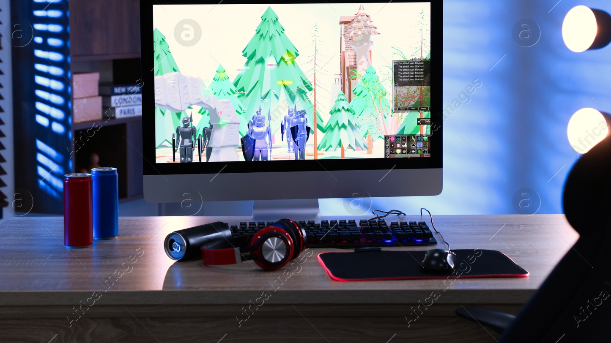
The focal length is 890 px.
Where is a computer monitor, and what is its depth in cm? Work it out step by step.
Pixel: (291, 93)
Edge pixels: (143, 98), (441, 91)
Apparent span = sqrt((441 - 143)^2 + (98 - 91)^2) = 298 px
Physical span ≈ 65.9 cm
Depth = focal length * physical span / apparent span = 890 * 65.9 / 298 = 196.8 cm
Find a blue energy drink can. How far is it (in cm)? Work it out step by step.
Pixel: (105, 202)
Edge pixels: (104, 168), (105, 239)
Apparent span = sqrt((105 - 104)^2 + (239 - 168)^2) = 71 px
Physical span ≈ 15.0 cm
Depth = focal length * physical span / apparent span = 890 * 15.0 / 71 = 188.0 cm
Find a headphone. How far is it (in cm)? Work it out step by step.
Pixel: (258, 246)
Edge pixels: (203, 256), (305, 238)
Apparent span = sqrt((305 - 203)^2 + (256 - 238)^2) = 104 px
Physical span ≈ 19.9 cm
Depth = focal length * physical span / apparent span = 890 * 19.9 / 104 = 170.3 cm
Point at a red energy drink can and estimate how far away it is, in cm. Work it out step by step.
Pixel: (78, 210)
Edge pixels: (78, 172), (78, 247)
Apparent span = 247 - 172 = 75 px
Physical span ≈ 15.2 cm
Depth = focal length * physical span / apparent span = 890 * 15.2 / 75 = 180.4 cm
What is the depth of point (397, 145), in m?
1.977
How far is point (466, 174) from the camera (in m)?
2.910
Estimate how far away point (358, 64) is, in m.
1.968
